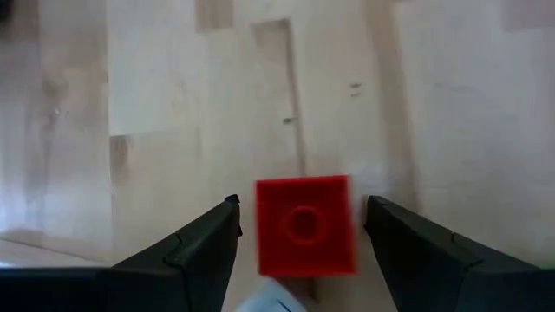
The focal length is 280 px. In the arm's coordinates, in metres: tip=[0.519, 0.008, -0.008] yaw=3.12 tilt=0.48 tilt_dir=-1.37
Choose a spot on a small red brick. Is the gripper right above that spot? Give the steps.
Small red brick: at (305, 226)
Where the gripper would land: (306, 207)
Error right in the picture ≈ 0.000 m
Error up in the picture ≈ -0.005 m
Picture right, in the arm's axes = (cos(yaw), sin(yaw)) = (cos(3.12), sin(3.12)) = (-1.000, 0.022)
Picture up, in the arm's axes = (-sin(yaw), cos(yaw)) = (-0.022, -1.000)
Move = error right × picture right + error up × picture up = 0.000 × (-1.000, 0.022) + (-0.005) × (-0.022, -1.000) = (0.000, 0.005) m
Goal = tip + move = (0.519, 0.008) + (0.000, 0.005) = (0.519, 0.013) m
Length of the move = √(0.000² + 0.005²) = 0.005 m
Lined up (within 0.02 m)? 0.005 < 0.02, so yes
